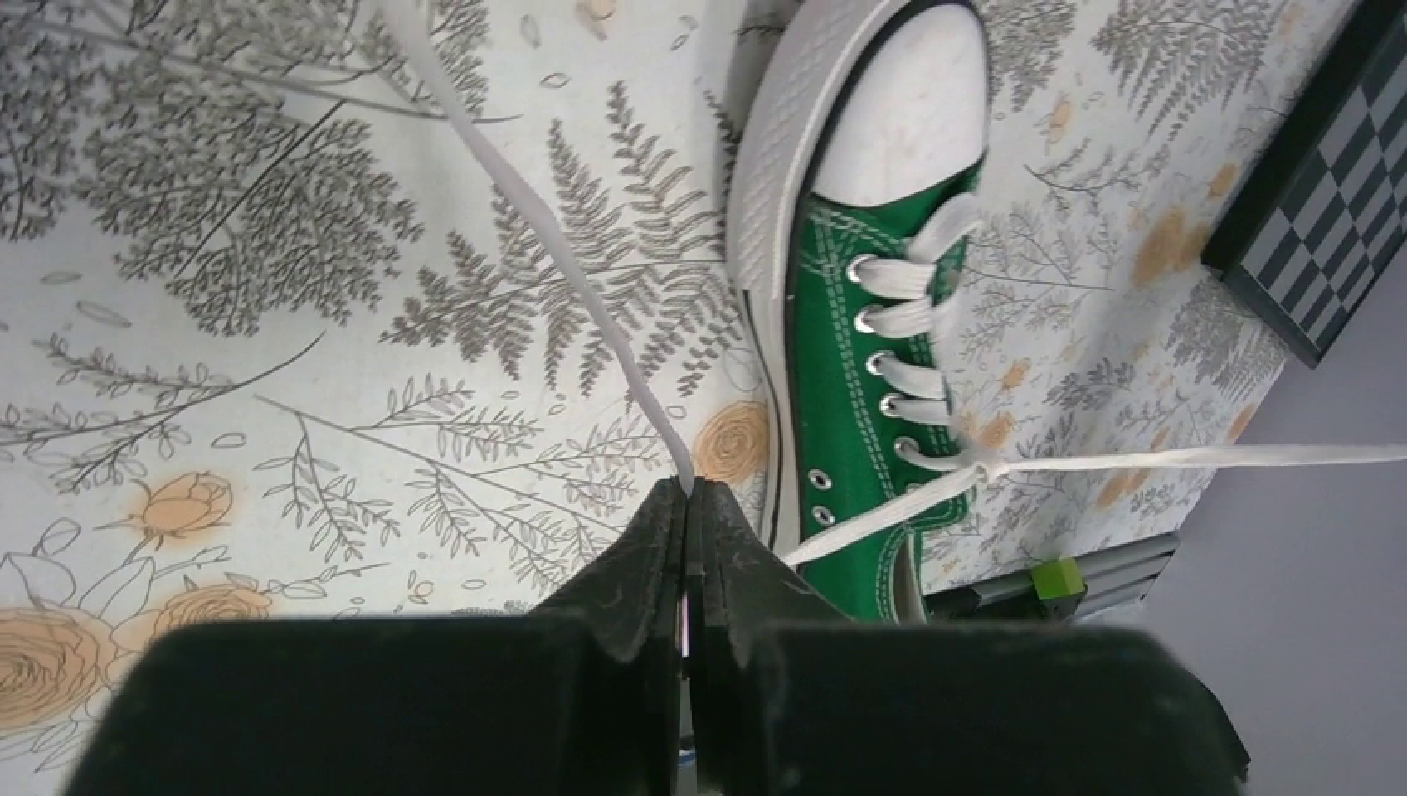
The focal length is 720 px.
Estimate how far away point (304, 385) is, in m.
0.178
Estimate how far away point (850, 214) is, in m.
0.196
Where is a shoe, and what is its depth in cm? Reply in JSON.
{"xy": [851, 208], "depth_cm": 19.5}
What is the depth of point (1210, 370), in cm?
54.3
